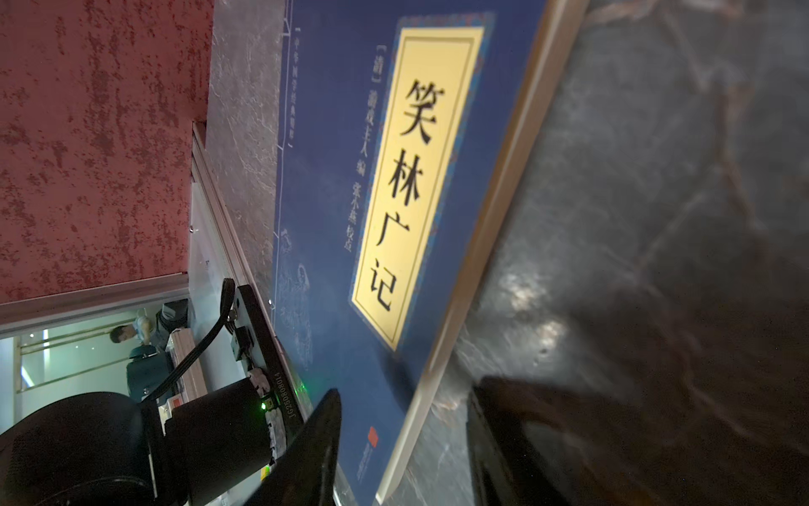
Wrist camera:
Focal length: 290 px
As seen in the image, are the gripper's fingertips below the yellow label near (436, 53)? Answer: Yes.
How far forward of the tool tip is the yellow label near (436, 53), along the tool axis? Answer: Looking down the gripper's axis, the fingertips are behind the yellow label near (436, 53) by 1.1 in.
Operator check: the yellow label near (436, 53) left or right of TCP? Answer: Measured against the claw, the yellow label near (436, 53) lies right.
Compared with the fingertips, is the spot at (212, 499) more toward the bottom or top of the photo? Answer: The spot at (212, 499) is closer to the bottom edge than the fingertips.
